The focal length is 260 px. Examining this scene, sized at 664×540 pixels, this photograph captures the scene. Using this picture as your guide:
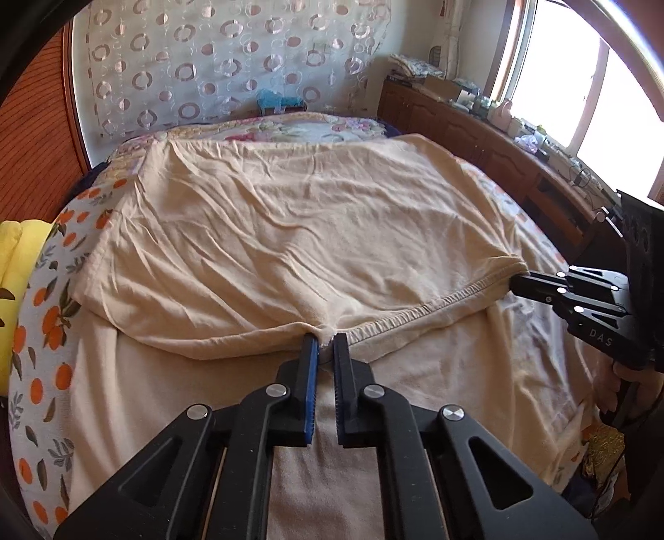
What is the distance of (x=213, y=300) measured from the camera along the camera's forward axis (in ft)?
0.467

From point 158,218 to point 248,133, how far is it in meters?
0.965

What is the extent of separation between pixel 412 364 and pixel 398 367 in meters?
0.010

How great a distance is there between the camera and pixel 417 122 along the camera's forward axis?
1.525 m

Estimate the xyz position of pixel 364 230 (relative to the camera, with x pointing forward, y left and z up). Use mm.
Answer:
(209, -31, 41)

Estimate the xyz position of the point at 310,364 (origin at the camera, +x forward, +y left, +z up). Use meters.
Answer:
(0.091, 0.006, -0.031)

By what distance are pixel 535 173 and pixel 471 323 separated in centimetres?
135.0

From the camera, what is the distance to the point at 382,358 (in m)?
0.145

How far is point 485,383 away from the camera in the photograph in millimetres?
140

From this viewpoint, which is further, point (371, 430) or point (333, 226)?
point (333, 226)

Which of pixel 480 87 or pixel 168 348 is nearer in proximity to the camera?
pixel 168 348

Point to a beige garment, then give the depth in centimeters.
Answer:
[299, 233], 19.0 centimeters

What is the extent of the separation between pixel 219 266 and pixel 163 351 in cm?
6.7

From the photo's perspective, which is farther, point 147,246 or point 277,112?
point 277,112

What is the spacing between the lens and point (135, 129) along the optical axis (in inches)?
47.50

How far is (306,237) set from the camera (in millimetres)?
189

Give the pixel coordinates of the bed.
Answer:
(46, 291)

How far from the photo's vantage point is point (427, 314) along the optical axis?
0.159 m

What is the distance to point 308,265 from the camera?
6.84 inches
